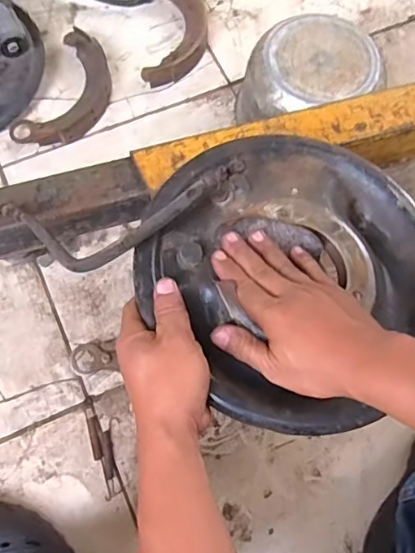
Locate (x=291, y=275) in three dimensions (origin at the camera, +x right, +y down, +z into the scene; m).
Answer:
(0.069, -0.001, 0.445)

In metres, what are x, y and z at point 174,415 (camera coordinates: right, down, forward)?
(-0.023, 0.096, 0.371)

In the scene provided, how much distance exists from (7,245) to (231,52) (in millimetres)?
526

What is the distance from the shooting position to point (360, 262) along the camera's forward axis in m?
0.48

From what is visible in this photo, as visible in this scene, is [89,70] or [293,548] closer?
[293,548]

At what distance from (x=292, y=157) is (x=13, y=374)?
482 mm

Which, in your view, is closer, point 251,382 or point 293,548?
point 251,382

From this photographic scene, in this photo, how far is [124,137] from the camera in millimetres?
887

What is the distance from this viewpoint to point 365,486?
688 mm

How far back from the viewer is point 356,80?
77.7 cm

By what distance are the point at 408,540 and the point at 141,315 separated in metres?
0.38

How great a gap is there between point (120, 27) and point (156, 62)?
0.12 m

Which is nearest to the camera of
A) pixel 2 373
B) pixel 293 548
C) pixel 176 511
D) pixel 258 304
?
pixel 176 511

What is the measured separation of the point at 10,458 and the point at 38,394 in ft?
0.28

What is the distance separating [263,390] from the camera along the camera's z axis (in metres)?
0.42

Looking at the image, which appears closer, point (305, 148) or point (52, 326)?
point (305, 148)

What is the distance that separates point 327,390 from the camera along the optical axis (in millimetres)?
382

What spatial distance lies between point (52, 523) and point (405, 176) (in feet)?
2.33

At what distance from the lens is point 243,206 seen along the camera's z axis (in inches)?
19.26

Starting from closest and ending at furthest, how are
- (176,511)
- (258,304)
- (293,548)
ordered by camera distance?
(176,511) → (258,304) → (293,548)

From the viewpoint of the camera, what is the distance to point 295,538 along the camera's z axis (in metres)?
0.67

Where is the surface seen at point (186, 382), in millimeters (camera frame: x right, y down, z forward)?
(-15, 75, 383)

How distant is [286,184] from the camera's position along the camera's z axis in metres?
0.50
